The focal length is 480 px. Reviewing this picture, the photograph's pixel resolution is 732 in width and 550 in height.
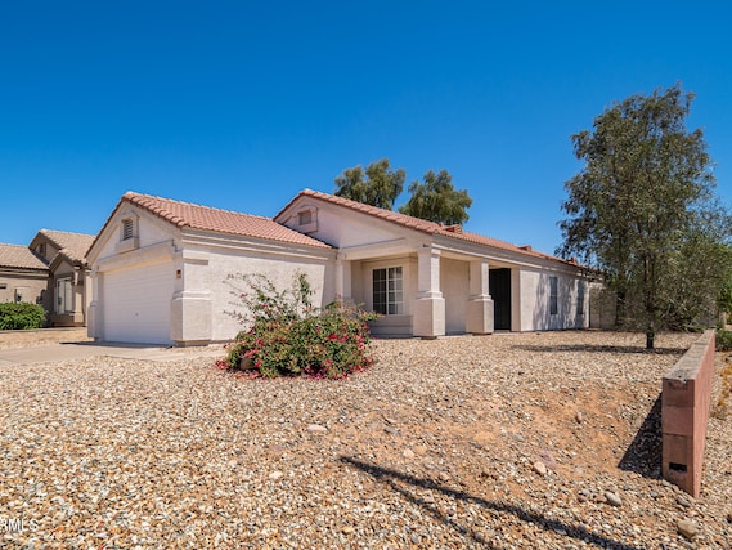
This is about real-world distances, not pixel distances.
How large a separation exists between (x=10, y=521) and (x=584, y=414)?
20.6 feet

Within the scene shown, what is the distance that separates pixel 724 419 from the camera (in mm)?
8173

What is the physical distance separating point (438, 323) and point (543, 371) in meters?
6.02

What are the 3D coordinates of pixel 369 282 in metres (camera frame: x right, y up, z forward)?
(0.13, -0.28, 17.11)

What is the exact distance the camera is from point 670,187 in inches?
454

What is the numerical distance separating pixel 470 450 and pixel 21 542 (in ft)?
13.1

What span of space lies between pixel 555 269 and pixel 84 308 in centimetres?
2288

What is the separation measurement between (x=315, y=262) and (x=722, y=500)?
39.6 feet

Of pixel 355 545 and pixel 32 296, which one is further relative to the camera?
pixel 32 296

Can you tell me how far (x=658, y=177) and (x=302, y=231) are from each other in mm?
11075

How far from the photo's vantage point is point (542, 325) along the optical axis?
19.6 m

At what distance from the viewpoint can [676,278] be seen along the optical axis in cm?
1132

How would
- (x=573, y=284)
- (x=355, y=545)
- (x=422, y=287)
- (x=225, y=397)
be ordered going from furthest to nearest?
(x=573, y=284) > (x=422, y=287) > (x=225, y=397) > (x=355, y=545)

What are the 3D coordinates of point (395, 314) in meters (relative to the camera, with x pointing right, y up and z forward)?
(1.00, -1.37, 16.36)

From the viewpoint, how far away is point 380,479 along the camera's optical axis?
4479 mm

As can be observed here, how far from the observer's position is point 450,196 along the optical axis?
3553 cm

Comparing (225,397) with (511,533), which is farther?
(225,397)

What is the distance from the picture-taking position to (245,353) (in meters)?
8.19

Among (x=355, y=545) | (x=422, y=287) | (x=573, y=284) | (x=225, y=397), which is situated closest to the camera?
(x=355, y=545)

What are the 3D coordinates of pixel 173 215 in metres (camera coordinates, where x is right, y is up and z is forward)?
(-5.25, 1.61, 12.88)

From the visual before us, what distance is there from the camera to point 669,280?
37.5 feet

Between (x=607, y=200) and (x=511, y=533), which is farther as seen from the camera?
(x=607, y=200)

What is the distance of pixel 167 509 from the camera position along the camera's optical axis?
368cm
